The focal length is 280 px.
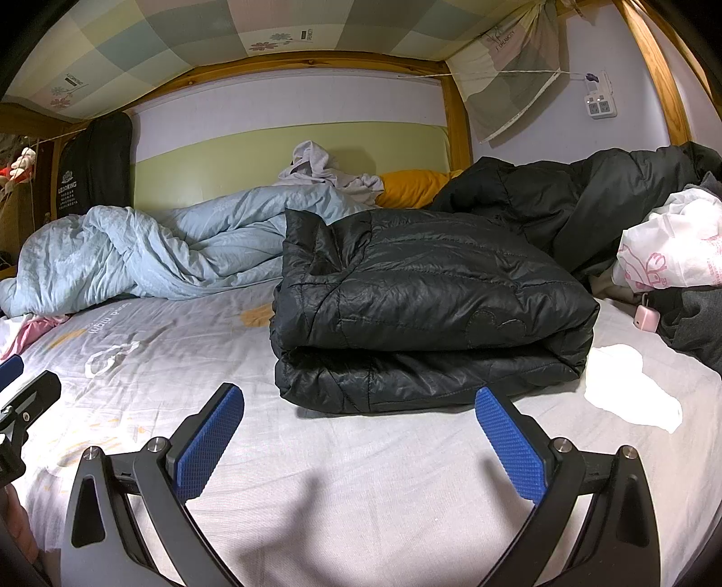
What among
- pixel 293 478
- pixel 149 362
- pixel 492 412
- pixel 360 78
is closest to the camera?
pixel 492 412

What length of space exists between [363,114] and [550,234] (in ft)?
3.272

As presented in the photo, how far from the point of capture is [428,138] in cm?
107.2

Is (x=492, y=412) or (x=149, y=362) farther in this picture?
(x=149, y=362)

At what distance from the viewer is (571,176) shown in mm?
326

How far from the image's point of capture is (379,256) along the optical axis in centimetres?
20.6

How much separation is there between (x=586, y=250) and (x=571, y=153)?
572mm

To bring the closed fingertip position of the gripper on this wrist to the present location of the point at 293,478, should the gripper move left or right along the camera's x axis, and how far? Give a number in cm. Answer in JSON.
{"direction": "left", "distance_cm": 4.3}

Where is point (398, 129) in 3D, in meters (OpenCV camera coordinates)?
(0.168, -0.766, 1.034)

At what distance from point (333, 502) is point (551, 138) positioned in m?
1.059

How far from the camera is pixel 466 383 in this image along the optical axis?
184 mm

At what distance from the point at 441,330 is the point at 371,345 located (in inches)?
1.88

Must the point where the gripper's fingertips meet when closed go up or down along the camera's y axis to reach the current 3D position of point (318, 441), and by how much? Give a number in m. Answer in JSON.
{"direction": "down", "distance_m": 0.062}

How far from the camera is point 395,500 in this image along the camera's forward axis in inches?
5.04

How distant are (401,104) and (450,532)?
1354 millimetres

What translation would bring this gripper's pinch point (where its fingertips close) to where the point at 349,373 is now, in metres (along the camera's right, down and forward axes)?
(-0.009, 0.014, 0.071)

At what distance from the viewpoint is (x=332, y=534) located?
10.8 cm

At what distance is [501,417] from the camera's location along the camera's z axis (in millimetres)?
88

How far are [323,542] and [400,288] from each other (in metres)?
0.157

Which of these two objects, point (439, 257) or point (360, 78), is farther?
point (360, 78)

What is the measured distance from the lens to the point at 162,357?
0.333m

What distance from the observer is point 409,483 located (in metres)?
0.139

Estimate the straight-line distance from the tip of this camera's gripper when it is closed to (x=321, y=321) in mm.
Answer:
62

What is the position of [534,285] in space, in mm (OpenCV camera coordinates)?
(120, -13, 164)

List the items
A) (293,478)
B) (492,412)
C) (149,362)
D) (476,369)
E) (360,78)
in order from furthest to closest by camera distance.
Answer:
(360,78) → (149,362) → (476,369) → (293,478) → (492,412)

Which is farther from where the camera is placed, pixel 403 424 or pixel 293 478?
pixel 403 424

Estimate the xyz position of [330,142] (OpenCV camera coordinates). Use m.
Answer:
(-0.123, -0.660, 0.995)
